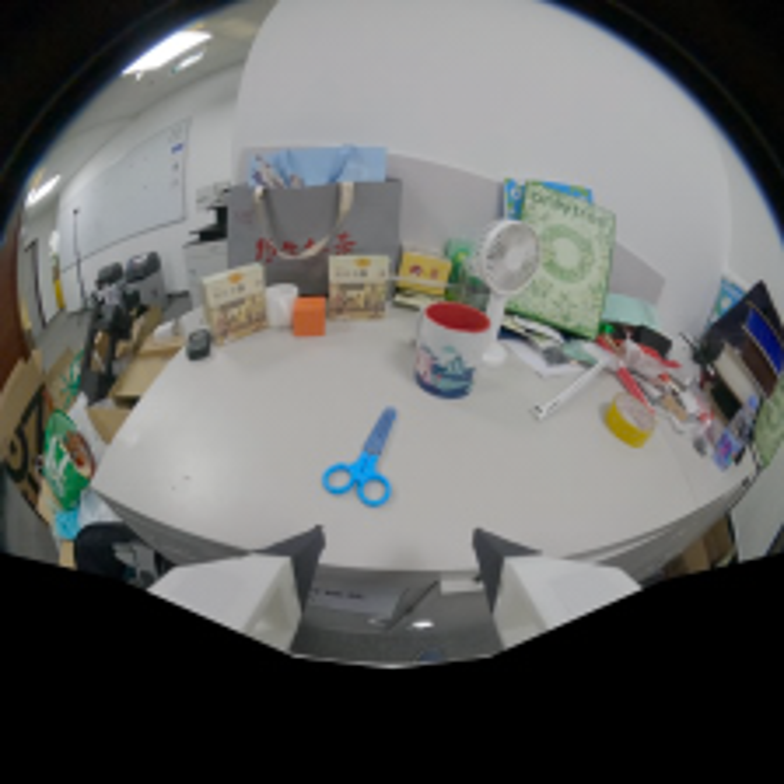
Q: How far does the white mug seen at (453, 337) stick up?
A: 9.5 centimetres
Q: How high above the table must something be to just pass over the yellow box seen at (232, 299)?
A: 10.9 centimetres
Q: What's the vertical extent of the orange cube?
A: 4.9 centimetres
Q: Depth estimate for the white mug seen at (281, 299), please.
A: 44.7 centimetres
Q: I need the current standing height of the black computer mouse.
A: 2.1 centimetres
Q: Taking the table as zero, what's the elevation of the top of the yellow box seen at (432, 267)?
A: 10.6 centimetres
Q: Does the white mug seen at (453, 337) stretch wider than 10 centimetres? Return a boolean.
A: false
